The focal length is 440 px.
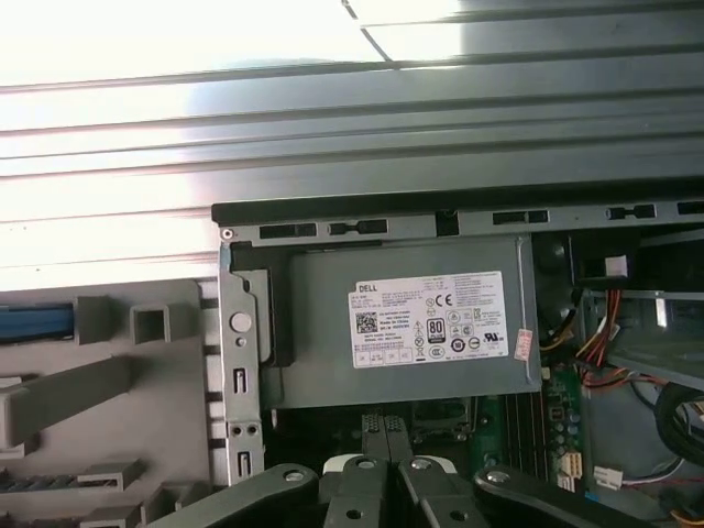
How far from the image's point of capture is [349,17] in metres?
0.38

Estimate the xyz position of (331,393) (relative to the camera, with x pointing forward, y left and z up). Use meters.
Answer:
(0.213, 0.010, -0.061)

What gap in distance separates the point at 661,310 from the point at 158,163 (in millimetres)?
449

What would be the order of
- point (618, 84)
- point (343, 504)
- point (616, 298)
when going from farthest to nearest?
point (618, 84)
point (616, 298)
point (343, 504)

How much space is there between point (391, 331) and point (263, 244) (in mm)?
75

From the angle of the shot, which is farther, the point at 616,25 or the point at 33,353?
the point at 616,25

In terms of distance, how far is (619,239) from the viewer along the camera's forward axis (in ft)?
0.71

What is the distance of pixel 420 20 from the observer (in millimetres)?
385

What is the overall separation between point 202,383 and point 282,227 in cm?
21.8

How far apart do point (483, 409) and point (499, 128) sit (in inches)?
9.52

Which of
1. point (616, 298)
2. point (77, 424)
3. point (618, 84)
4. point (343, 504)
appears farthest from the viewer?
point (618, 84)

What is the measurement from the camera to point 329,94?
381mm

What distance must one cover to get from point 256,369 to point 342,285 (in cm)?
5.7

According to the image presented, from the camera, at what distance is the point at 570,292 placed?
366 millimetres

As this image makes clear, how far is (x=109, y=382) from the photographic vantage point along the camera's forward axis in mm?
334

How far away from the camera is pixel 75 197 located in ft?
1.23

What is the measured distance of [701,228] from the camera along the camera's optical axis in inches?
9.68

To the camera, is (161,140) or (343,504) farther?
(161,140)

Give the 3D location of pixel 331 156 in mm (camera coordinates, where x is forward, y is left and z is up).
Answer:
(379, 18, 98)

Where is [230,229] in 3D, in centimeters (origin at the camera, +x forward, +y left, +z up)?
(20.6, 5.8, 1.9)

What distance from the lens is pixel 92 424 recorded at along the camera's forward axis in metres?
0.36

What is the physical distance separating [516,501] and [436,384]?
0.12m

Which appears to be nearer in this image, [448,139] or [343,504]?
[343,504]
